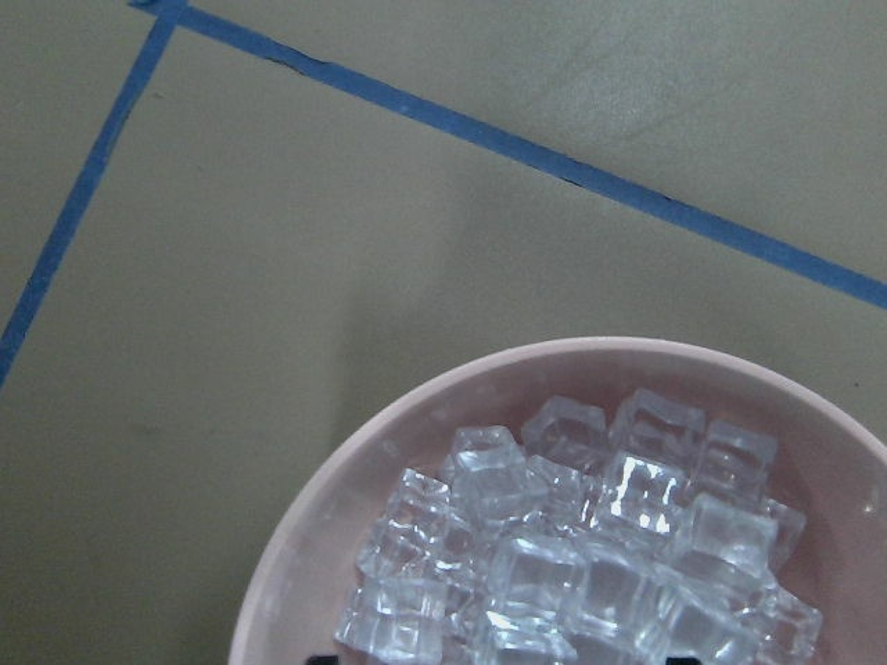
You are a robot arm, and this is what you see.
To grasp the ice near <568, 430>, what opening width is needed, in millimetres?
29
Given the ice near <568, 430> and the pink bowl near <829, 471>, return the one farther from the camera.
ice
